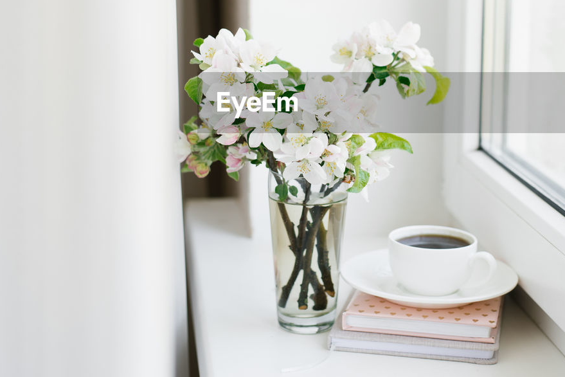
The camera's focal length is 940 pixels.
[request] Please compute the straight-line distance between the glass vase at [306, 251] and the white coffee cup at [437, 262]. Give it in cm.
[reply] 11.8 cm
[request] Please compute the straight-line distance between the white book at [411, 345] and the pink book with heart print at [423, 320]. Give it in cm.
[reply] 2.6 cm
[request] Please compute the straight-line distance between the white saucer at [390, 289] and the stack of book at [418, 329]. Give it in cm.
[reply] 5.4 cm
[request] Please compute the straight-line distance between point [429, 120] and point [38, 222]. Give it in cm.
[reply] 50.1 cm
[request] Please compute the straight-line distance between point [117, 83] and point [533, 109]. Give it in cm.
[reply] 41.6 cm
[request] Tell me the distance from the viewpoint to the glass vase. Give it in cm.
[reply] 85.1 cm
